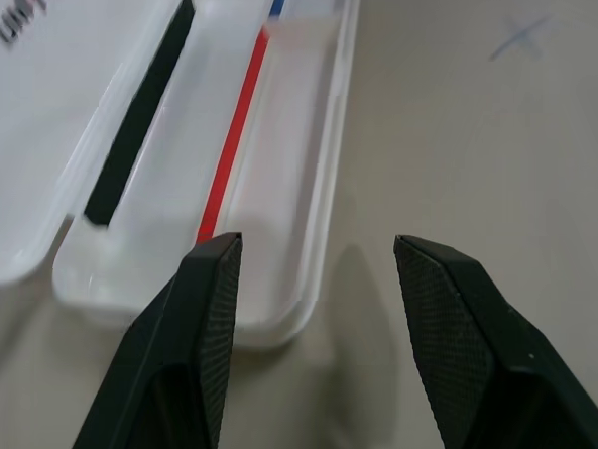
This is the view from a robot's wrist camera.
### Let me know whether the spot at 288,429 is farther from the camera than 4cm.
Yes.

